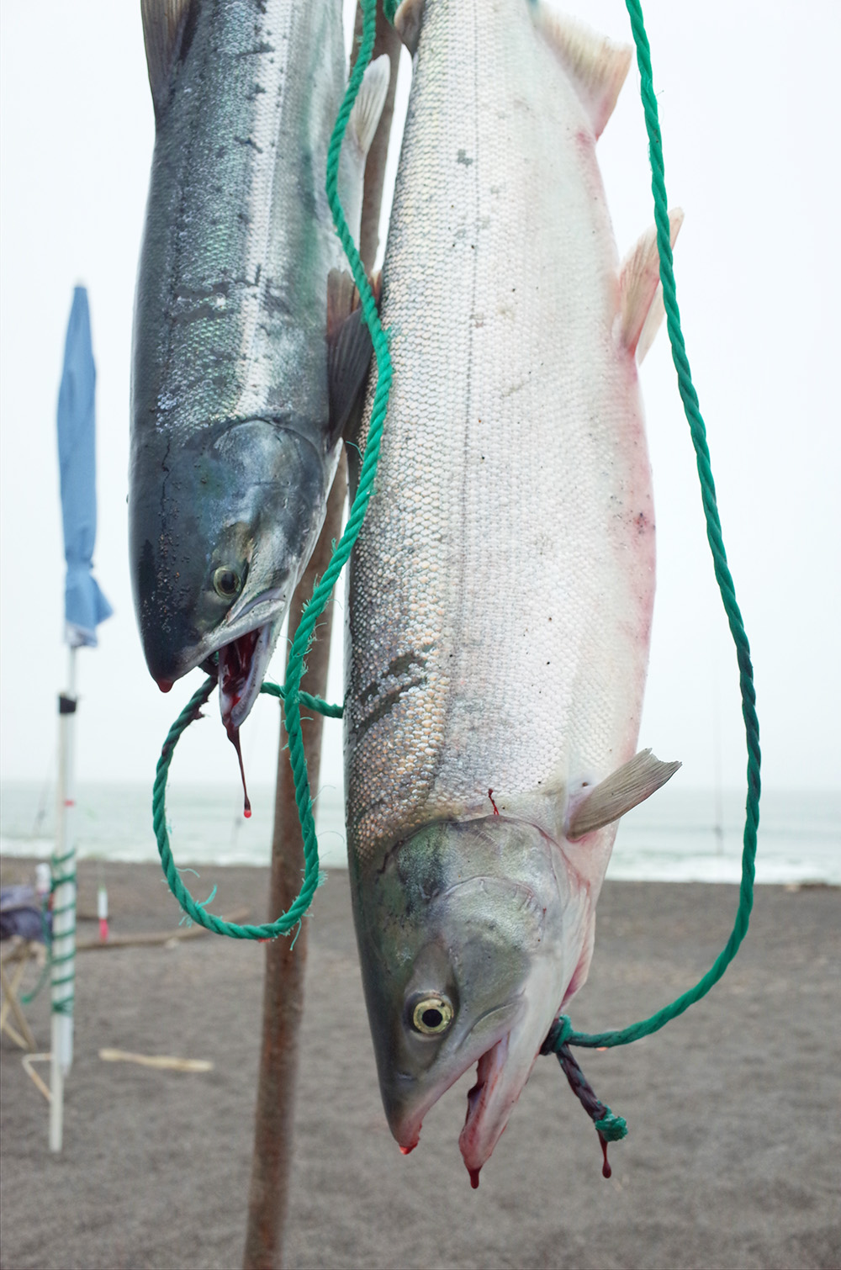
Checking: how far is the closed blue umbrella at (75, 637) from my camera right now in metres? Round it. Number only.
=> 3.5
Could you tell me how long the closed blue umbrella at (75, 637) is in the real world in metres? Round it. Number only.
=> 2.1
